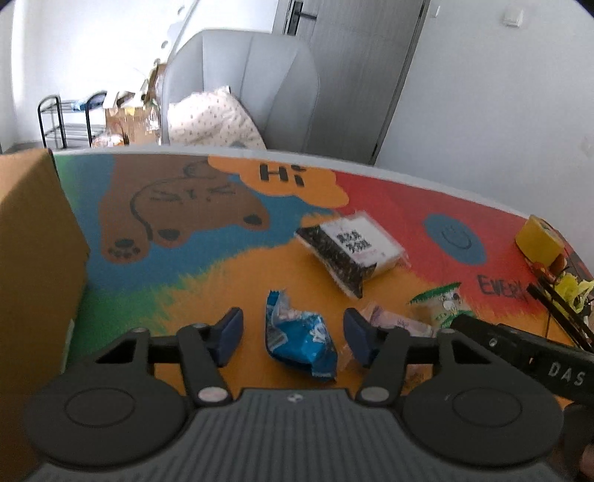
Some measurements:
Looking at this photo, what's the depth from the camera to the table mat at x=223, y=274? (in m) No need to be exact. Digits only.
0.20
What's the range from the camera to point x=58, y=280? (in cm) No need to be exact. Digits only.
11
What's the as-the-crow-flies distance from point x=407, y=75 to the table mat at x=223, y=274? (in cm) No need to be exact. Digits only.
189
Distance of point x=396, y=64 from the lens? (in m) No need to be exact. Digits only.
1.43
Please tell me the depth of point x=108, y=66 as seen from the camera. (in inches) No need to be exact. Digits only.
49
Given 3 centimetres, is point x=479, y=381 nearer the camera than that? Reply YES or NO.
NO
